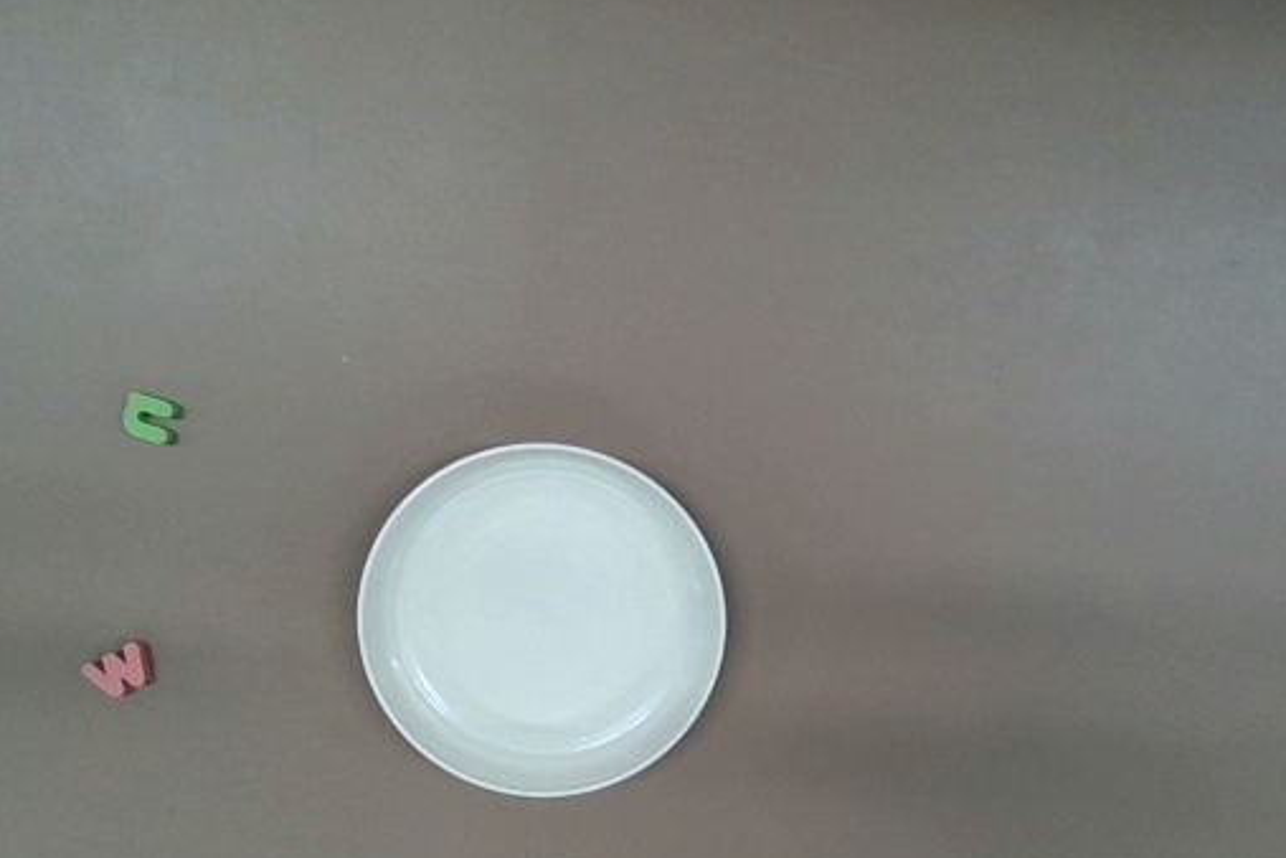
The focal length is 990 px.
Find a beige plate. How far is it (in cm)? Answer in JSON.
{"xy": [544, 618], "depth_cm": 54.8}
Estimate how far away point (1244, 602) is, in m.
0.56
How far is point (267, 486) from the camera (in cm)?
53.4
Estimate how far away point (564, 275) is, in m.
0.51
